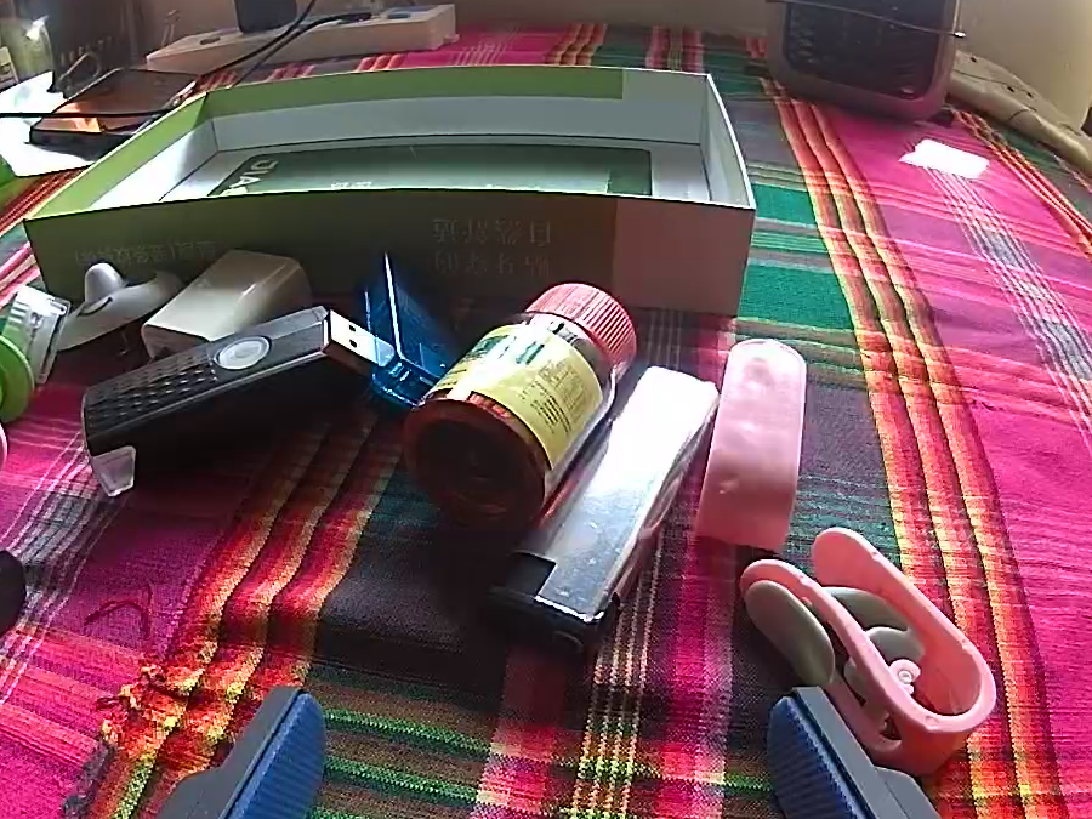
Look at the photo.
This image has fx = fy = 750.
Q: To give the pink clip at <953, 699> more sideways clearance from the pill bottle at <494, 436>, which way should the pink clip be slid in the image, left or right?
(1) left
(2) right
A: (2)
Q: Does moving the pink clip to the image centre require increasing its x-coordinate?
(1) no
(2) yes
A: (1)
